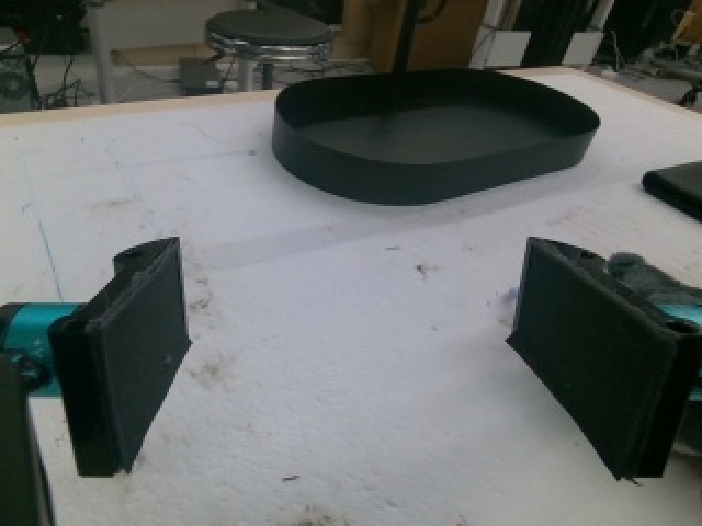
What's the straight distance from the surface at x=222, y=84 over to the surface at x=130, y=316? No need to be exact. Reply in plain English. Straight-line distance, the surface at x=222, y=84 to the surface at x=130, y=316: 219 cm.
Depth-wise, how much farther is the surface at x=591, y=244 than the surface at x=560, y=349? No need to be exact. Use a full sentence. The surface at x=591, y=244 is farther from the camera than the surface at x=560, y=349 by 22 cm.
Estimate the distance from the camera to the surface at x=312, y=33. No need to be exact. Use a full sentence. The estimated depth of the surface at x=312, y=33 from the camera is 114 cm.
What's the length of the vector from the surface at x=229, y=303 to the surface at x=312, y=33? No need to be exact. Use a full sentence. Going straight from the surface at x=229, y=303 to the surface at x=312, y=33 covers 109 cm.
